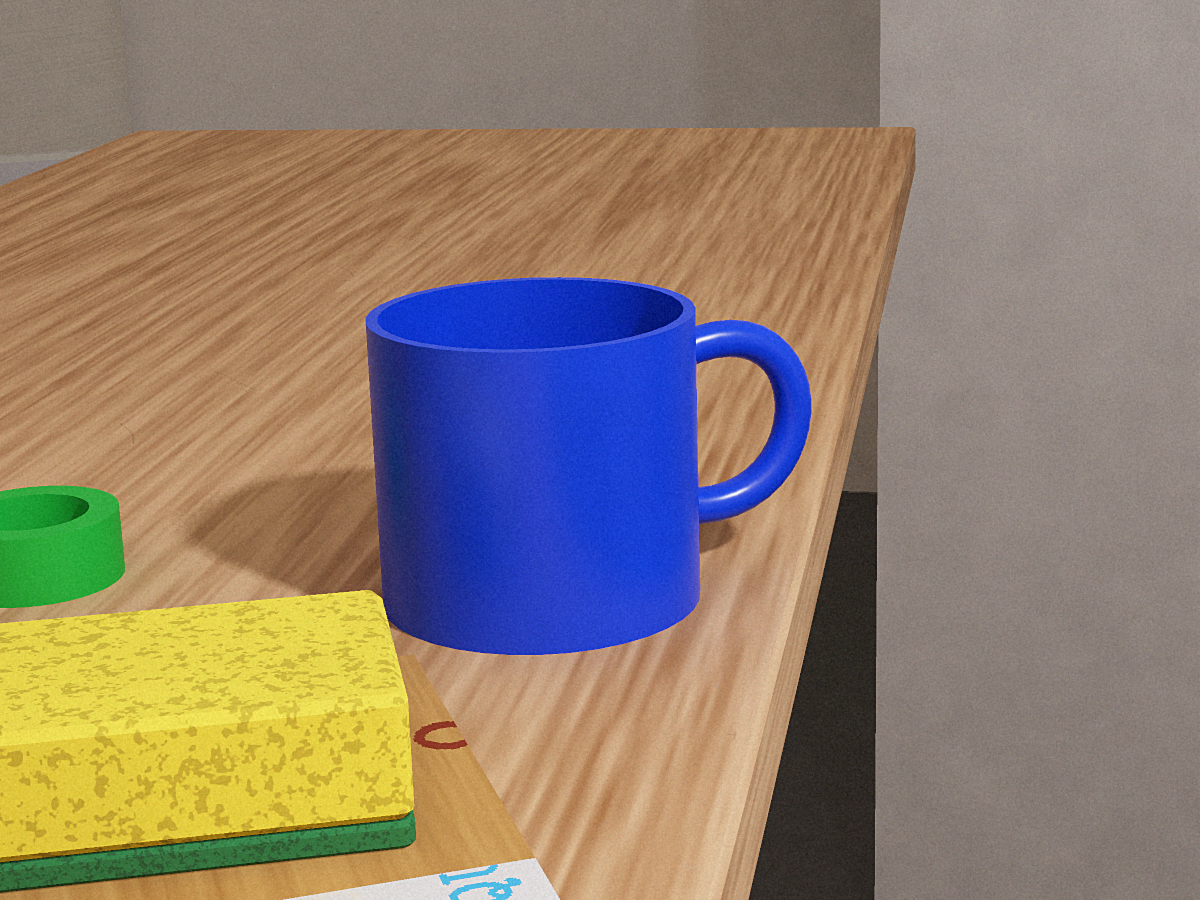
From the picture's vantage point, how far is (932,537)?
2.118m

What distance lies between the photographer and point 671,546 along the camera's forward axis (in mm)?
550

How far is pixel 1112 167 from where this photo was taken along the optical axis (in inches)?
78.25

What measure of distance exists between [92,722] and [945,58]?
1668 mm

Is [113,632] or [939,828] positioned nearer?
[113,632]

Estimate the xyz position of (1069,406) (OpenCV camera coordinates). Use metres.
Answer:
(0.442, -0.041, 2.058)

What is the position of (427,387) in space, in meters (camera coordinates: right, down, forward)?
(-0.042, -0.015, 0.528)

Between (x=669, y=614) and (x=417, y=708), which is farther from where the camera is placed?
(x=669, y=614)

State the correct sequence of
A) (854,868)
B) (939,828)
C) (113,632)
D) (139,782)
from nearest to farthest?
(139,782)
(113,632)
(939,828)
(854,868)

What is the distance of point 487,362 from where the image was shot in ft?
1.703

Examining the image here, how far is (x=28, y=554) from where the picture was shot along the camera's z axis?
57.9 centimetres

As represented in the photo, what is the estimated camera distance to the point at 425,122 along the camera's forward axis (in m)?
4.000

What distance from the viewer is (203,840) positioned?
432 millimetres

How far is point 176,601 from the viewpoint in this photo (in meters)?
0.584

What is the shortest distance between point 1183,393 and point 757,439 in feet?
4.631

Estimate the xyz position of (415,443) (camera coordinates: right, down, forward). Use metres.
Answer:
(-0.045, -0.002, 0.535)

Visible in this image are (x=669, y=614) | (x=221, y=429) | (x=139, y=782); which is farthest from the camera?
(x=221, y=429)

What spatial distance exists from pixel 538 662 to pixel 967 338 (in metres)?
1.571

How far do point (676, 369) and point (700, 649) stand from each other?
6.9cm

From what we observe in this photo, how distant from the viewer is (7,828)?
0.422 m

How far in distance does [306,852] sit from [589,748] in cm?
7.7

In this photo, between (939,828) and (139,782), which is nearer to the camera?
(139,782)

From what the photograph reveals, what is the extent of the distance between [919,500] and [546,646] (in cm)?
160.3
